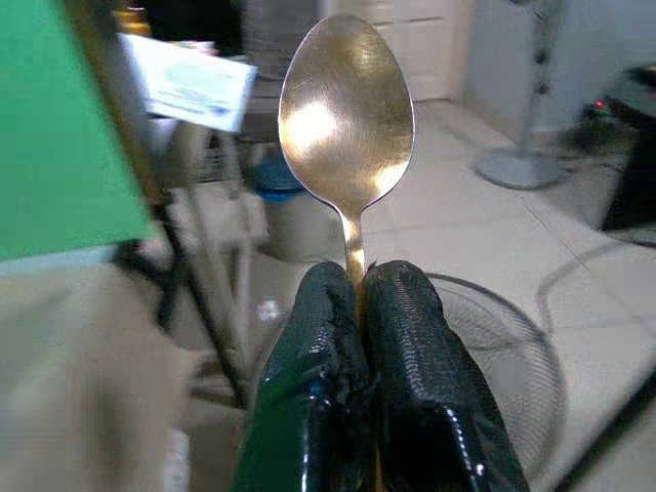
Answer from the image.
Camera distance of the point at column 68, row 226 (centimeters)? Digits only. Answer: 33.2
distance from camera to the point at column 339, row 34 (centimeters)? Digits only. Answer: 12.7
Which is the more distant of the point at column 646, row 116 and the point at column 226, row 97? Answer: point at column 646, row 116
